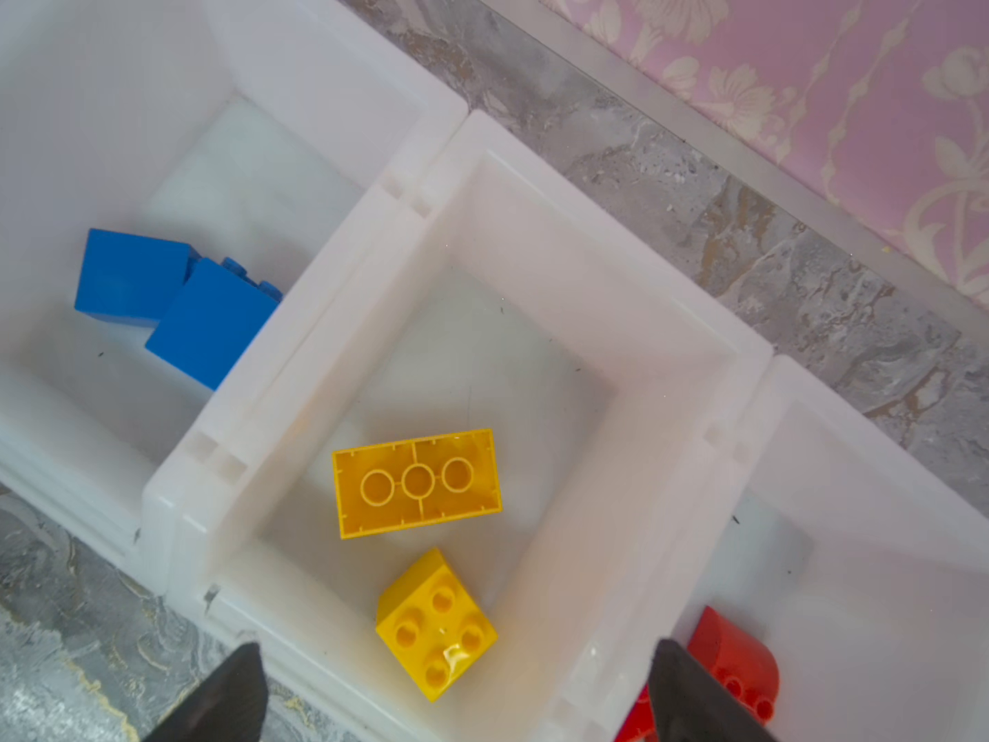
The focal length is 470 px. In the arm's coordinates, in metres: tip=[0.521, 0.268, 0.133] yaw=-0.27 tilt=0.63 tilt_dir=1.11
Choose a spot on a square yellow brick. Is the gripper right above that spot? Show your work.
Square yellow brick: at (437, 621)
Going straight down, the gripper lands at: (421, 587)
Offset right in the image ≈ 0.006 m
Offset up in the image ≈ -0.012 m
Image right, in the arm's axes = (cos(yaw), sin(yaw)) = (cos(-0.27), sin(-0.27)) = (0.964, -0.267)
Image up, in the arm's axes = (-sin(yaw), cos(yaw)) = (0.267, 0.964)
Move = offset right × image right + offset up × image up = 0.006 × (0.964, -0.267) + (-0.012) × (0.267, 0.964) = (0.003, -0.013) m
New position = tip + move = (0.521, 0.268) + (0.003, -0.013) = (0.524, 0.255) m
Distance to move = √(0.003² + (-0.013)²) = 0.013 m
Lined up (within 0.02 m)? 0.013 < 0.02, so yes
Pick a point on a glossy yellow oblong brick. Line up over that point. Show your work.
Glossy yellow oblong brick: at (417, 481)
Going straight down, the gripper lands at: (421, 587)
Offset right in the image ≈ 0.000 m
Offset up in the image ≈ 0.034 m
Image right, in the arm's axes = (cos(yaw), sin(yaw)) = (cos(-0.27), sin(-0.27)) = (0.964, -0.267)
Image up, in the arm's axes = (-sin(yaw), cos(yaw)) = (0.267, 0.964)
Move = offset right × image right + offset up × image up = 0.000 × (0.964, -0.267) + 0.034 × (0.267, 0.964) = (0.009, 0.033) m
New position = tip + move = (0.521, 0.268) + (0.009, 0.033) = (0.530, 0.301) m
Distance to move = √(0.009² + 0.033²) = 0.034 m
Lined up before moving (within 0.02 m)? 0.034 ≥ 0.02, so no
